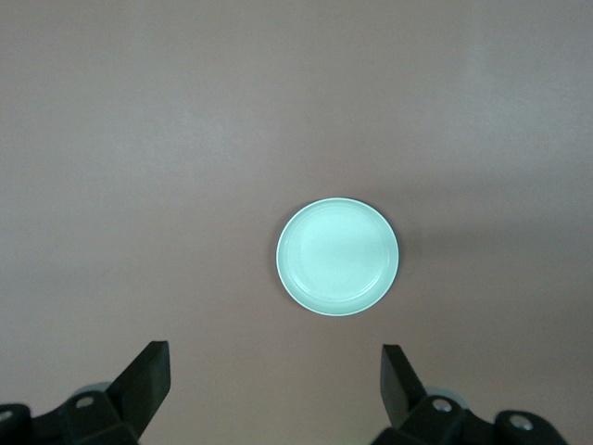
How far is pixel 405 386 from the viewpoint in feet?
0.39

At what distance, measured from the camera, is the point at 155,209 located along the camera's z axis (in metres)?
0.61

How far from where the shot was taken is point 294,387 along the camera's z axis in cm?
65.8

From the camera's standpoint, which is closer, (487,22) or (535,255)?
(487,22)

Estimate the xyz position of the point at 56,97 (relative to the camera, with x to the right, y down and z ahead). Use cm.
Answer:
(-39.7, -21.0, 58.0)

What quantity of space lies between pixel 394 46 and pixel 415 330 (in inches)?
18.70

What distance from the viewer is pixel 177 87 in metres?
0.57

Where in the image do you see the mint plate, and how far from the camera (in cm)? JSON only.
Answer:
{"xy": [337, 258], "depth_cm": 61.1}

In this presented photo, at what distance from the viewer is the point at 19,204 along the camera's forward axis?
610mm

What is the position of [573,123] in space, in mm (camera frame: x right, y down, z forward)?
(440, -165, 573)

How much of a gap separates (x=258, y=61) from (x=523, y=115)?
17.09 inches

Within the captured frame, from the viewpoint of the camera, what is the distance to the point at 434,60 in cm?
56.1

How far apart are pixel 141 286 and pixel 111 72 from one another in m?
0.36

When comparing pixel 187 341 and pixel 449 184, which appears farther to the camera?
pixel 187 341

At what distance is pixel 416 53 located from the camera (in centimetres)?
55.9

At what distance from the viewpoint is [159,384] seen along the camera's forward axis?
140mm

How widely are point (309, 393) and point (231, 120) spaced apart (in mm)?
504

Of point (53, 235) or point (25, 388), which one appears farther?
point (25, 388)
